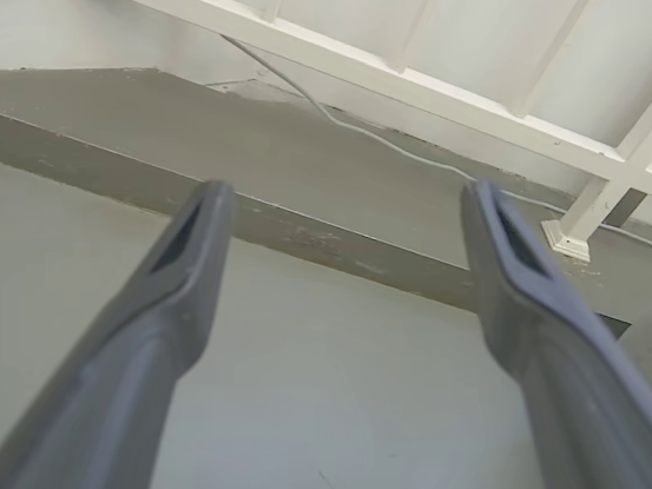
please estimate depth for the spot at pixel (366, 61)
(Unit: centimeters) 76.7 cm
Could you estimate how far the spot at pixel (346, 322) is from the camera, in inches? 30.2 in
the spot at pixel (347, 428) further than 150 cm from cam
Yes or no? no
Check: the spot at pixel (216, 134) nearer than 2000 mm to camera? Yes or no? yes
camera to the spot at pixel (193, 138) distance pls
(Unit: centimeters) 80.9 cm
